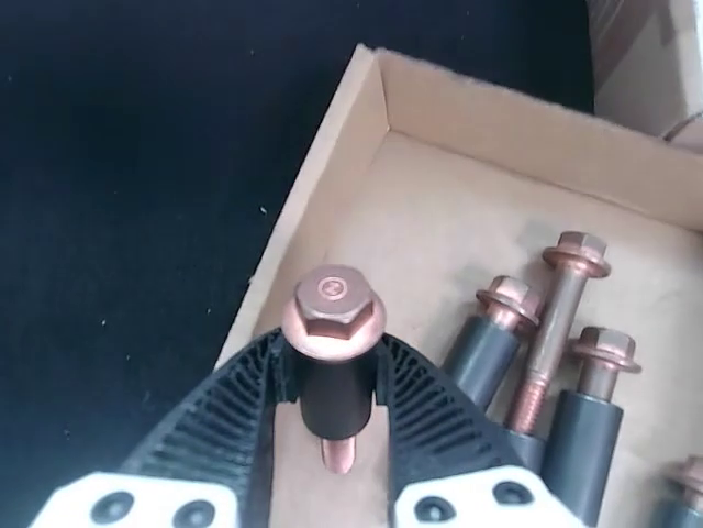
Q: Tell me how far it is between the bolt at (332, 311) and the black sleeve at (335, 406). (in inches) Leave out the unit.
A: 1.0
Q: Who's farther from the camera here, pixel (92, 114) or pixel (647, 391)?
A: pixel (92, 114)
Q: In terms of distance from the camera, does the black sleeve at (335, 406) exceed the cardboard box at (494, 122)?
A: nope
Q: How far is the bolt at (332, 311) from me, looking through this camera, in inches? Leave out the unit.
A: 4.2
Q: What depth would a depth sensor at the camera report for pixel (287, 55), in inches? Leave out the unit.
A: 7.7
Q: In this picture, how far from the camera is pixel (475, 78), in inches? Leave out the unit.
A: 7.4
